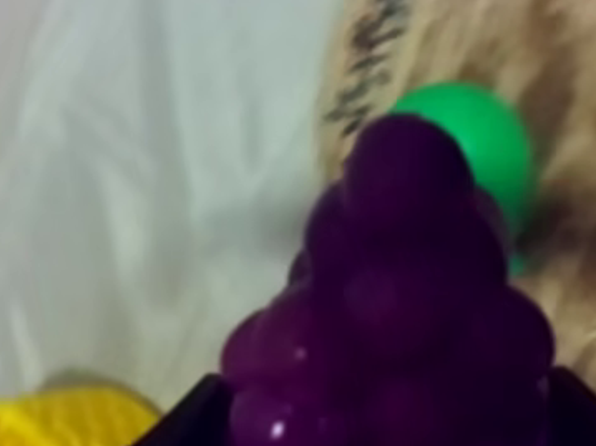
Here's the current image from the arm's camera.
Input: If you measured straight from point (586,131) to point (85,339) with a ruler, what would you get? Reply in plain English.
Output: approx 35.1 cm
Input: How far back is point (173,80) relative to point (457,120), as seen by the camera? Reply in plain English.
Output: 12.9 cm more distance.
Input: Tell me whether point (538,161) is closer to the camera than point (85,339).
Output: yes
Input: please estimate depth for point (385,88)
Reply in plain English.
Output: Looks like 31.3 cm.
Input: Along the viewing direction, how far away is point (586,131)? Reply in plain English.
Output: It's about 28.0 cm away.
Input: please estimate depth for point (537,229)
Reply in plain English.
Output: Roughly 29.6 cm.
